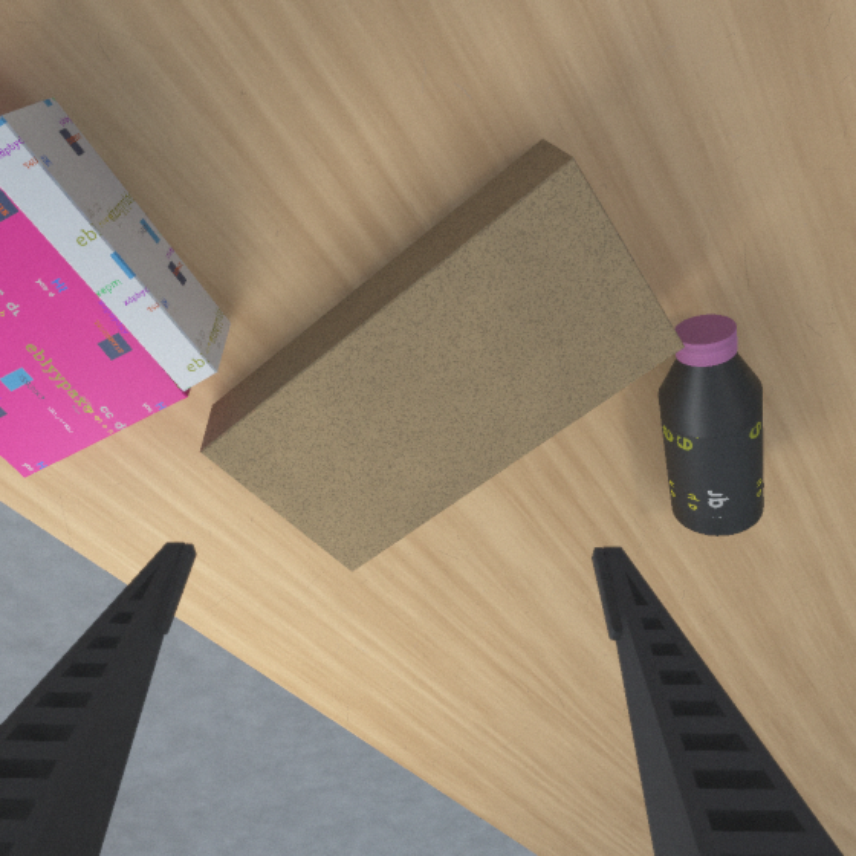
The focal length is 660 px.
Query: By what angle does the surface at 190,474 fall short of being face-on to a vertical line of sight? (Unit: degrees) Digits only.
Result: 0
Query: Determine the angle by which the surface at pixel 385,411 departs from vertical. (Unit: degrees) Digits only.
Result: 90
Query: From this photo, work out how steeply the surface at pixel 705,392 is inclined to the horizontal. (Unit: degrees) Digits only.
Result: 40
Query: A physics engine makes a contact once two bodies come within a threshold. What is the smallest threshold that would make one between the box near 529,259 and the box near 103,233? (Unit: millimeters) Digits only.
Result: 26
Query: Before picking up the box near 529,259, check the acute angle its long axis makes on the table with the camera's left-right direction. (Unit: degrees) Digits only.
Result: 37
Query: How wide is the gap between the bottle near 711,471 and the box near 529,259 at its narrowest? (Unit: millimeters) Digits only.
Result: 7
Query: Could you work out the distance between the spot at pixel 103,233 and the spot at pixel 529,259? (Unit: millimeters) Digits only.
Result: 170
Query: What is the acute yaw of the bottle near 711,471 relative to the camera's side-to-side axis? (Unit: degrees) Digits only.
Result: 73
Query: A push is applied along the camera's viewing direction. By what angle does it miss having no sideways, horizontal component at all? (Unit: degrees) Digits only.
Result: 33
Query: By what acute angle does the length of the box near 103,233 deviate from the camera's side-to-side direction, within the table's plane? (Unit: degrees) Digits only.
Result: 62
